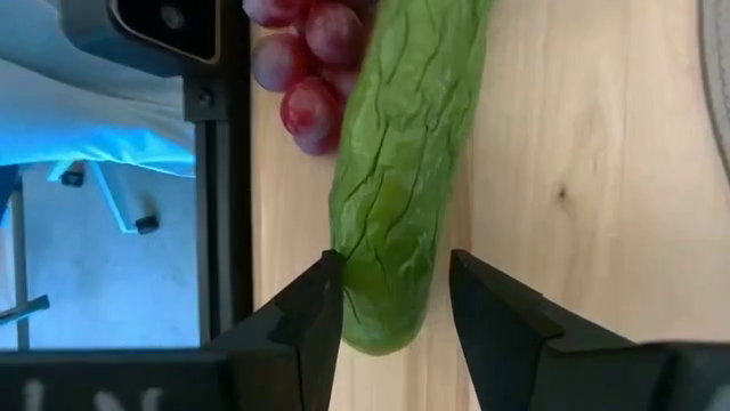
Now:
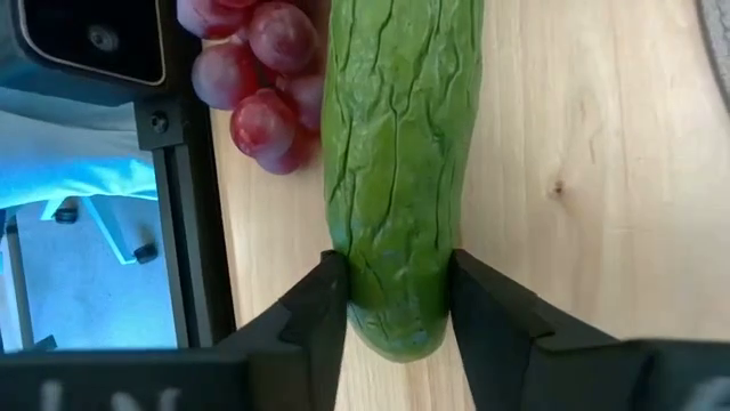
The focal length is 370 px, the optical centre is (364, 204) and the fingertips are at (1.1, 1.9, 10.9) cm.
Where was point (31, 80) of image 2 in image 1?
[109, 47]
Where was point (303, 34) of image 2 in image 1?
[354, 35]
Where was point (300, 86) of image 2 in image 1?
[342, 79]
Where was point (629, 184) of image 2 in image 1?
[625, 195]
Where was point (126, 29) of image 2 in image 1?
[190, 11]
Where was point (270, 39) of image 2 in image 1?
[325, 35]
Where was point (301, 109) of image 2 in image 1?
[340, 100]
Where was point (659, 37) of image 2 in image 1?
[664, 73]
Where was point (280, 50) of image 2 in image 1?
[331, 45]
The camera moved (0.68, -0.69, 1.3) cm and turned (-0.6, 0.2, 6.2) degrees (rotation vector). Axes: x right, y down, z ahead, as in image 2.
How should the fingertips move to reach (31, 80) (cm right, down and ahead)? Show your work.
Match in image 1: (109, 47)
Lens distortion: small
Corrected for the turn = (109, 47) rotated by (0.6, -0.2, -6.2) degrees = (90, 71)
Shift in x = 90 - 31 = 59 px
Pixels from centre = 90 - 364 = -274 px
Depth = (focal length * move right - pixels from centre * move ahead) / shift = (370 * 0.68 - (-274) * 1.3) / 59 = (251.6 - (-356.2)) / 59 = 607.8 / 59 = 10.3 cm
Right of the camera = (x - centre x) * depth / focal length = (31 - 364) * 10.3 / 370 = -9.3 cm
Down from the camera = (y - centre y) * depth / focal length = (80 - 204) * 10.3 / 370 = -3.5 cm
Offset = (right, down, depth) - fingertips = (-9.3, -3.5, 10.3) - (1.1, 1.9, 10.9) = (-10.4, -5.4, -0.6) cm
Between the fingers? no
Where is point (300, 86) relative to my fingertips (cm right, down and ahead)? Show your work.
Match in image 1: (342, 79)
Lens distortion: small
Corrected for the turn = (342, 79) rotated by (0.6, -0.2, -6.2) degrees = (327, 78)
Shift in x = 327 - 300 = 27 px
Pixels from centre = 327 - 364 = -37 px
Depth = (focal length * move right - pixels from centre * move ahead) / shift = (370 * 0.68 - (-37) * 1.3) / 27 = (251.6 - (-48.1)) / 27 = 299.7 / 27 = 11.1 cm
Right of the camera = (x - centre x) * depth / focal length = (300 - 364) * 11.1 / 370 = -1.9 cm
Down from the camera = (y - centre y) * depth / focal length = (86 - 204) * 11.1 / 370 = -3.5 cm
Offset = (right, down, depth) - fingertips = (-1.9, -3.5, 11.1) - (1.1, 1.9, 10.9) = (-3.0, -5.4, 0.2) cm
Between the fingers? no
